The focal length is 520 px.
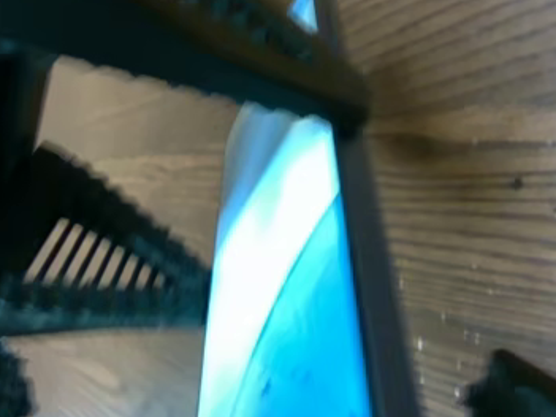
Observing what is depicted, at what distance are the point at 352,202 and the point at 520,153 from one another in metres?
0.102

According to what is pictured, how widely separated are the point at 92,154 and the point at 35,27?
0.397m

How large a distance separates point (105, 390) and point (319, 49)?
0.369 m

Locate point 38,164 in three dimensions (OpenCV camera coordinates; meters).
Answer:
(-0.075, -0.014, 0.158)

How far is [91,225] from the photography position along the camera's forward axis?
0.159 metres

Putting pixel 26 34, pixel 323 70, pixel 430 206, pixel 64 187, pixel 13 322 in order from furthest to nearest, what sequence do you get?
pixel 430 206 > pixel 64 187 > pixel 13 322 > pixel 323 70 > pixel 26 34

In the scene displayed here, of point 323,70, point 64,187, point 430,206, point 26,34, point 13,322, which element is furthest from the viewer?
point 430,206

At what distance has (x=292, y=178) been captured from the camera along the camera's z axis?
0.116 m

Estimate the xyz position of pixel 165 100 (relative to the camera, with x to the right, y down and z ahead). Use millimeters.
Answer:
(-78, -75, 351)

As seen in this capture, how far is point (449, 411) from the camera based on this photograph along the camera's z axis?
0.599ft

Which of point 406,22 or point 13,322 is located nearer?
point 13,322

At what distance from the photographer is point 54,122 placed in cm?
53.8

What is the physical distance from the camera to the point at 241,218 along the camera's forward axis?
0.145m

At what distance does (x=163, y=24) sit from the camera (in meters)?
0.078

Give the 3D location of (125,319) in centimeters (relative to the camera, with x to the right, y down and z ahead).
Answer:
(-4.1, 3.0, 13.7)

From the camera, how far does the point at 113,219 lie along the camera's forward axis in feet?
0.515

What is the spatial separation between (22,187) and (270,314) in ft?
0.302

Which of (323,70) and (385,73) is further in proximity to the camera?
(385,73)

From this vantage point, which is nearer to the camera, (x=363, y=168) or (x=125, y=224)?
(x=363, y=168)

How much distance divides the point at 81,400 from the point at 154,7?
0.430m

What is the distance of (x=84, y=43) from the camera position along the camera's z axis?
77 millimetres

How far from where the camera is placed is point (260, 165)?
0.143 m

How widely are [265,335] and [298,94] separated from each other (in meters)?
0.047
